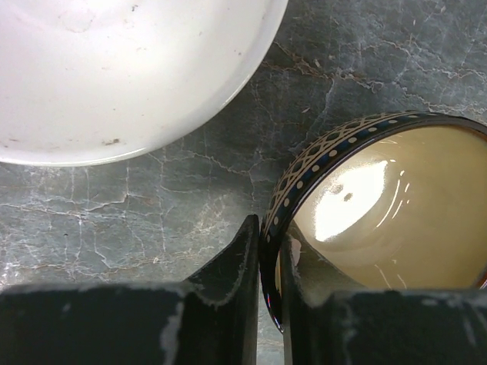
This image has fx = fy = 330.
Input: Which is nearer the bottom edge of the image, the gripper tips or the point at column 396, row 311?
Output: the point at column 396, row 311
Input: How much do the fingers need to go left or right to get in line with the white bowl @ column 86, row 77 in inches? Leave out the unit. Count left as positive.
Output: +2.4
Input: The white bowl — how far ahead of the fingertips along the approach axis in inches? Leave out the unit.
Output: 0.8
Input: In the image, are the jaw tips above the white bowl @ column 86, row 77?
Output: no
